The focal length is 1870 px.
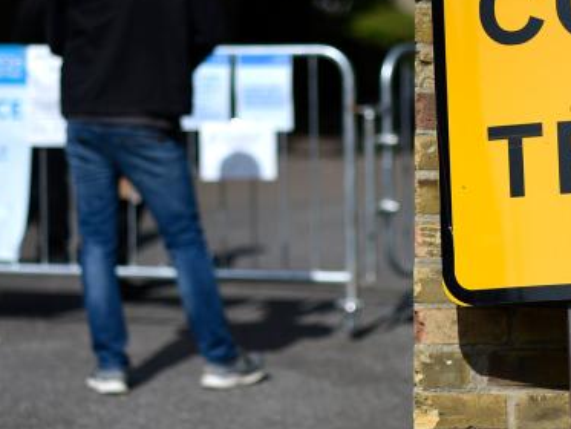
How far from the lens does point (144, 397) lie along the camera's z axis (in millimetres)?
7868

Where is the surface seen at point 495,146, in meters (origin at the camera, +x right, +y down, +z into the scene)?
(0.49, -0.16, 4.37)

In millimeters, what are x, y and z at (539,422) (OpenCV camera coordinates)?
(626, 511, 4576)

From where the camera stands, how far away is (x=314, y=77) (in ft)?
33.3

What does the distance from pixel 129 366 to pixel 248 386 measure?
52cm

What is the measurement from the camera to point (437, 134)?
4.46 m

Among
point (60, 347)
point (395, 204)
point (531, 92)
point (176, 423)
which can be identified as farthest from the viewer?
point (395, 204)

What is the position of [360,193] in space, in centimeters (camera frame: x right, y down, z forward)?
(78, -21, 1940)

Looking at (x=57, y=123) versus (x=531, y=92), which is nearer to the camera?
(x=531, y=92)

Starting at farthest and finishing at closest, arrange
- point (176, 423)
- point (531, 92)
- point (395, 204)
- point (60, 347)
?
point (395, 204) → point (60, 347) → point (176, 423) → point (531, 92)

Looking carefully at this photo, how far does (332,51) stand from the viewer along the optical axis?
9.66 metres

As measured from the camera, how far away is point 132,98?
24.8 feet

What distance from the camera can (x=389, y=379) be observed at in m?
8.33

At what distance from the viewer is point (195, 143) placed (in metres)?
11.8

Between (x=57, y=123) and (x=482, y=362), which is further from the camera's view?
(x=57, y=123)

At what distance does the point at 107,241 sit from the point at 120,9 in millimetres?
971

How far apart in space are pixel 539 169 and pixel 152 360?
462cm

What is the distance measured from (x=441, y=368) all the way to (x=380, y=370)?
397 cm

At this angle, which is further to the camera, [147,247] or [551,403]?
[147,247]

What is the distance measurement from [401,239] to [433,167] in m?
11.4

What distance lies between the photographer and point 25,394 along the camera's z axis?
7.89 metres

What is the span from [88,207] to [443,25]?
360cm

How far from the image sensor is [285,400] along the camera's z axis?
7.85 metres
